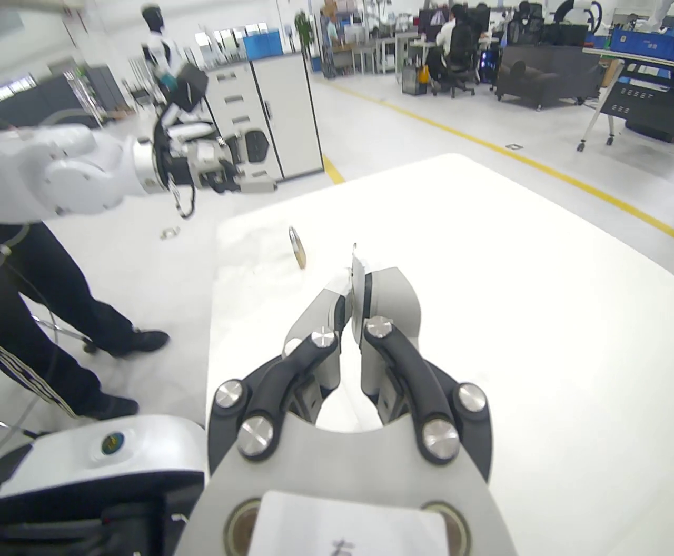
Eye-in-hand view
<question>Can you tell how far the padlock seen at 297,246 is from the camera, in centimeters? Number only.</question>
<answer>40.6</answer>
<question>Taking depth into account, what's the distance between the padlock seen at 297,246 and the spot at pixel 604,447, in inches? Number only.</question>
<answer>16.0</answer>
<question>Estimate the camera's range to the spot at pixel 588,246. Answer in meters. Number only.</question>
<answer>0.352</answer>
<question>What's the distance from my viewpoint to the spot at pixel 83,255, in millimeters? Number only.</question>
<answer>1717</answer>
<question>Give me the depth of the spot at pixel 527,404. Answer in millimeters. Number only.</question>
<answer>226</answer>
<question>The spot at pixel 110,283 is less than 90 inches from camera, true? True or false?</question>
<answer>True.</answer>
